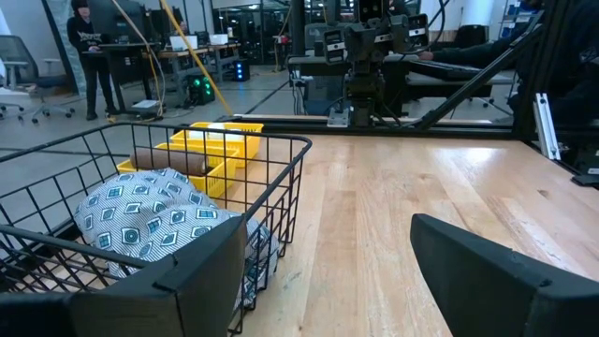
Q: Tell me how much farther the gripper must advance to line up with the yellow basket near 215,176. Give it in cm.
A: Around 32.9 centimeters to go.
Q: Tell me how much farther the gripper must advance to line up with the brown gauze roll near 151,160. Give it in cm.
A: Around 32.9 centimeters to go.
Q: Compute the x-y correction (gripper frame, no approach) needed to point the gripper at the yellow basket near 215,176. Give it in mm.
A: To line the gripper up with the yellow basket near 215,176 in its own frame, it should move 141 millimeters to the left and 108 millimeters down.
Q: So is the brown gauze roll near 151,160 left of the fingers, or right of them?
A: Should be left.
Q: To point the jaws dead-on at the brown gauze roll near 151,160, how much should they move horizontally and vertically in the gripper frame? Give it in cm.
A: To line the gripper up with the brown gauze roll near 151,160 in its own frame, it should move 23.5 centimeters to the left and 8.3 centimeters down.
